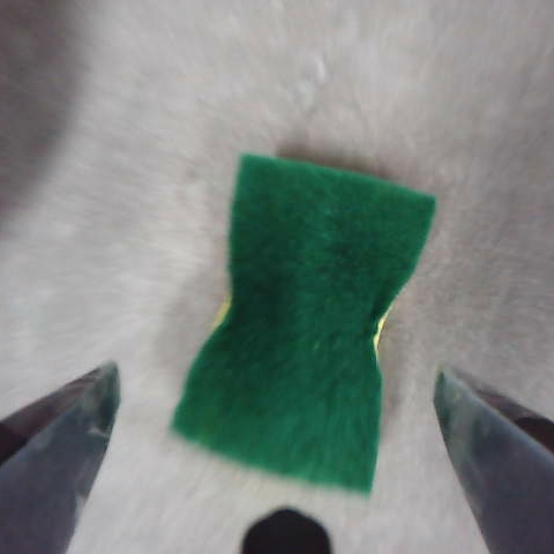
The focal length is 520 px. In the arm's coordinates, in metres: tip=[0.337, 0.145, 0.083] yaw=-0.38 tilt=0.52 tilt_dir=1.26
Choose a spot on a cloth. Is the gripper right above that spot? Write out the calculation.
Cloth: at (311, 319)
Where the gripper would land: (280, 371)
Gap right in the picture ~ 0.009 m
Gap up in the picture ~ 0.017 m
Picture right, in the arm's axes = (cos(yaw), sin(yaw)) = (cos(-0.38), sin(-0.38)) = (0.929, -0.371)
Picture up, in the arm's axes = (-sin(yaw), cos(yaw)) = (0.371, 0.929)
Move = gap right * picture right + gap up * picture up = 0.009 * (0.929, -0.371) + 0.017 * (0.371, 0.929) = (0.015, 0.012) m
Goal = tip + move = (0.337, 0.145) + (0.015, 0.012) = (0.352, 0.157) m
Length of the move = sqrt(0.015**2 + 0.012**2) = 0.019 m
Lined up (within 0.02 m)? 0.019 < 0.02, so yes
